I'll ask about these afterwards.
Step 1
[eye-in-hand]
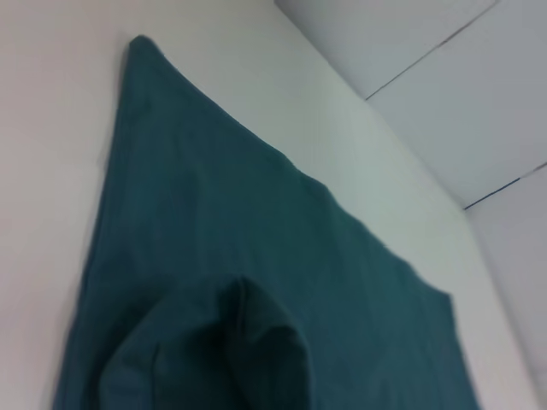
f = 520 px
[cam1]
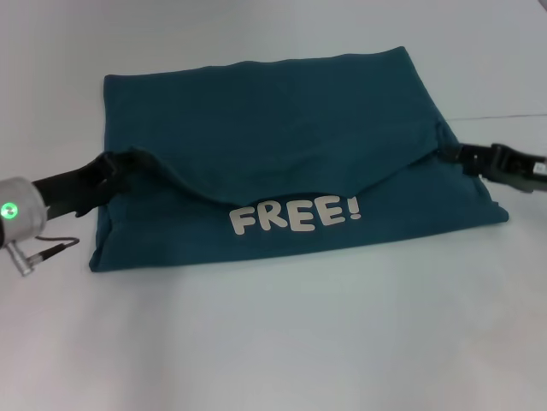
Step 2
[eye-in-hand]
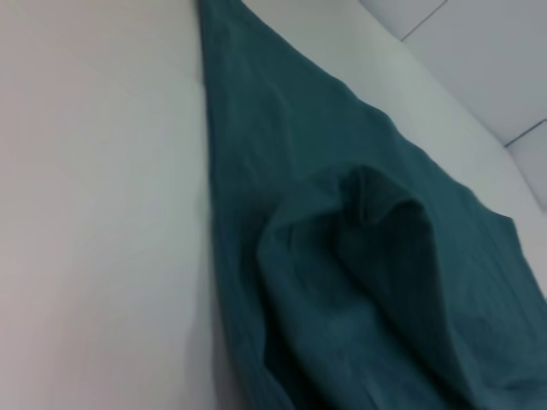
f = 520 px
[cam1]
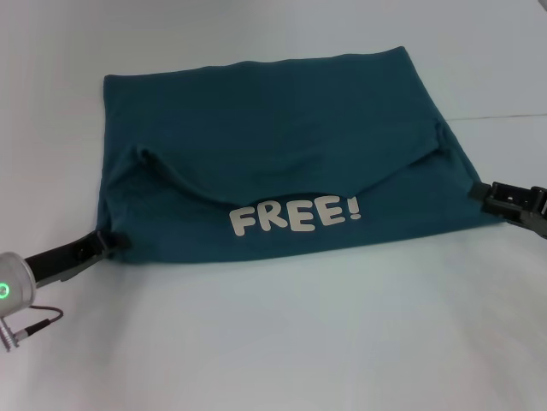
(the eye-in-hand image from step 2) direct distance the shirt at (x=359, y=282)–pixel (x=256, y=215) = 7.8 cm.
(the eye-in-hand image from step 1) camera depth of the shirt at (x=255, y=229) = 40.4 cm.
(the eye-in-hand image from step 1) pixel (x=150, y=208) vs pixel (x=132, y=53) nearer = Pixel (x=150, y=208).
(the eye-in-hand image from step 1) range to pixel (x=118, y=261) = 27.6 cm.
